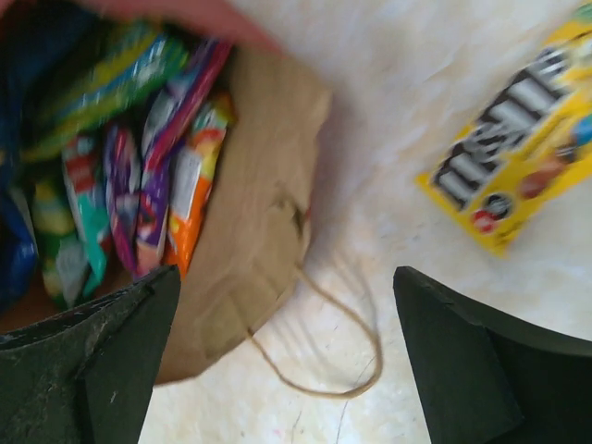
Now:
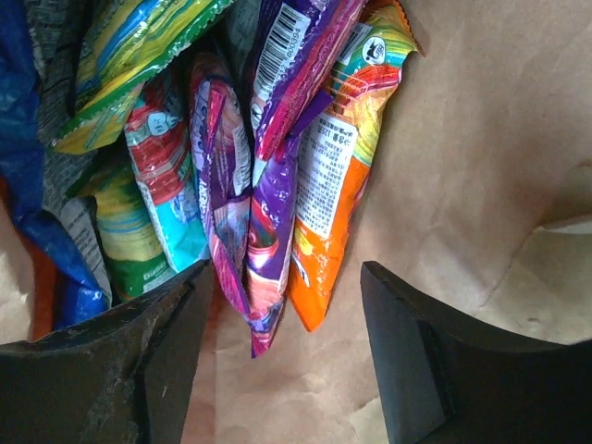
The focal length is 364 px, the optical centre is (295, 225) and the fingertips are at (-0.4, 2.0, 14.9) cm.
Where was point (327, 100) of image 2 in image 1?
[186, 143]
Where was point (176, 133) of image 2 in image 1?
[93, 155]
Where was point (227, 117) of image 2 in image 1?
[127, 148]
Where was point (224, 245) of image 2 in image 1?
[121, 224]
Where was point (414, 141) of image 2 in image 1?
[234, 168]
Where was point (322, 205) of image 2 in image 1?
[183, 202]
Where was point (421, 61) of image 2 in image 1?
[237, 126]
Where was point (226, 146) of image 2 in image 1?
[125, 163]
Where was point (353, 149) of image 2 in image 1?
[200, 170]
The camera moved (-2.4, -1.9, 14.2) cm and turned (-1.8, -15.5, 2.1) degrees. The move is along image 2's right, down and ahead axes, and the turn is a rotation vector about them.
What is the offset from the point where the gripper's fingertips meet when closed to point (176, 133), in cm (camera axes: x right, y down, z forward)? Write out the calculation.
Match in image 1: (93, 155)
Lens distortion: small, but the parallax is too slight for a reliable depth
Depth ≈ 16.2 cm
Right of the camera = (x - centre x) · depth / focal length = (176 - 295) · 16.2 / 364 = -5.3 cm
Down from the camera = (y - centre y) · depth / focal length = (133 - 225) · 16.2 / 364 = -4.1 cm
From the fingertips = (right, down, depth) - fingertips = (-5.3, -4.1, 16.2) - (-0.4, 2.0, 14.9) = (-4.9, -6.1, 1.3) cm
If I closed now, would that point be between the fingertips? no
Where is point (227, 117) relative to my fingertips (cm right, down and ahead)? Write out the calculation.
Match in image 1: (127, 148)
Lens distortion: small
Without the rotation = (127, 148) rotated by (1.8, 15.5, -2.1) degrees = (232, 147)
Disparity in y = 147 - 117 = 30 px
Pixels from centre = 147 - 225 = -78 px
Depth = (focal length · move down - pixels from centre · move ahead) / disparity = (364 · (-1.9) - (-78) · 14.2) / 30 = (-691.6 - (-1107.6)) / 30 = 416 / 30 = 13.9 cm
Right of the camera = (x - centre x) · depth / focal length = (227 - 295) · 13.9 / 364 = -2.6 cm
Down from the camera = (y - centre y) · depth / focal length = (117 - 225) · 13.9 / 364 = -4.1 cm
From the fingertips = (right, down, depth) - fingertips = (-2.6, -4.1, 13.9) - (-0.4, 2.0, 14.9) = (-2.2, -6.1, -1.0) cm
If I closed now, would that point be between the fingertips? no
